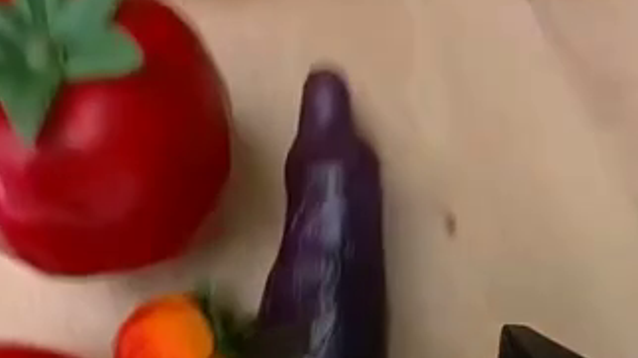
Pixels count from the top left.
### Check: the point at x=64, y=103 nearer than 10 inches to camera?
Yes

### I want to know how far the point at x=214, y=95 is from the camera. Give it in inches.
About 6 inches

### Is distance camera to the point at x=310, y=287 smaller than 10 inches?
Yes

